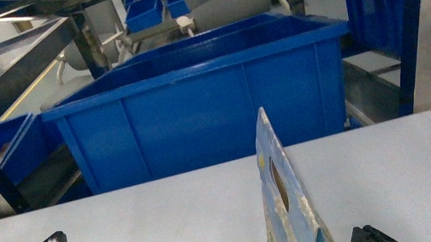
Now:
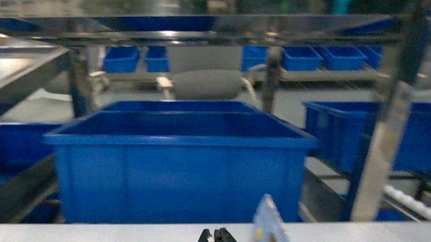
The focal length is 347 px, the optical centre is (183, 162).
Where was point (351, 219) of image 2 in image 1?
[414, 110]
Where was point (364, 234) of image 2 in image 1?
out of view
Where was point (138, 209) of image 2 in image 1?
[160, 164]
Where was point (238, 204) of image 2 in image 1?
hidden
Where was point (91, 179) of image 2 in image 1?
[101, 144]
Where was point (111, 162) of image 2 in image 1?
[114, 121]
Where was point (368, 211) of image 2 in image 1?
out of view
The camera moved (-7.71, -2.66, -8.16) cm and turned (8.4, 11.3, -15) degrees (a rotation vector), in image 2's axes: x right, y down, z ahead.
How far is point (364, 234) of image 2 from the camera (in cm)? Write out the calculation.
Match in image 1: out of view, so can't triangulate
Depth ~ 53.8 cm
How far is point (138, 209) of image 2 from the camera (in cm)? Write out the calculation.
Match in image 1: (160, 164)
Lens distortion: small
With the camera's turn undone = (160, 164) rotated by (-8.4, -11.3, 15) degrees = (83, 200)
Disparity in x = 83 - 138 = -55 px
Pixels from centre = 83 - 183 = -100 px
Depth = (focal length * move right - pixels from centre * move ahead) / disparity = (347 * (-7.71) - (-100) * (-8.16)) / (-55) = (-2675.37 - 816) / (-55) = -3491.37 / (-55) = 63.5 cm
